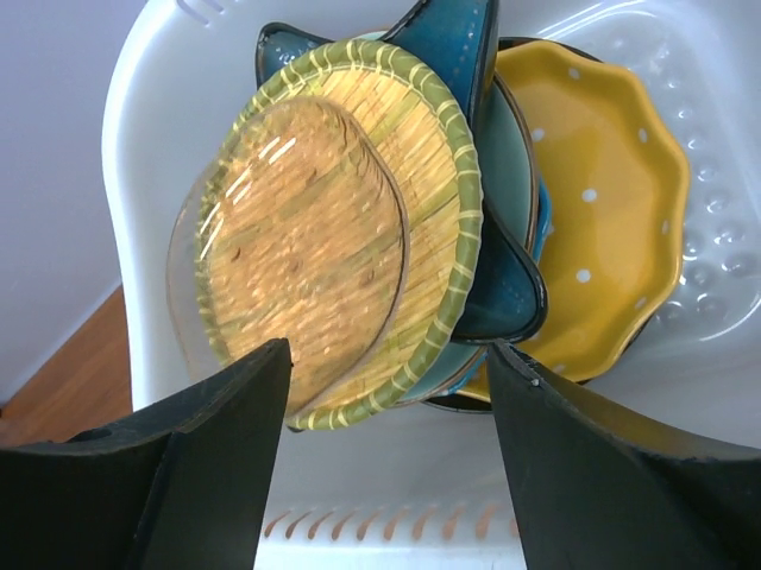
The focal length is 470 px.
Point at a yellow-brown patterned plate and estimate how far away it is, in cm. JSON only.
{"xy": [434, 179], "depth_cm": 18.2}
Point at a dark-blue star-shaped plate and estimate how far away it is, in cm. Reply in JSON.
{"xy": [476, 59], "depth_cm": 17.4}
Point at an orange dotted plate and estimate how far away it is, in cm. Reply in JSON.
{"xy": [608, 179], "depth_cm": 23.3}
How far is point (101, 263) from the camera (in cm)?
45.2
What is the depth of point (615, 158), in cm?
23.1
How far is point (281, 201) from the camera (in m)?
0.245
